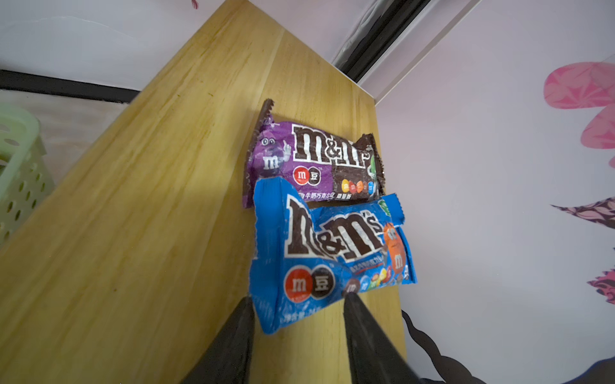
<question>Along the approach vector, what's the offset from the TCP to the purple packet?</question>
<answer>around 7 cm</answer>
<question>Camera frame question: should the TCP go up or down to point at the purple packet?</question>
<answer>up</answer>
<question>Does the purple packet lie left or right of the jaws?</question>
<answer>right</answer>
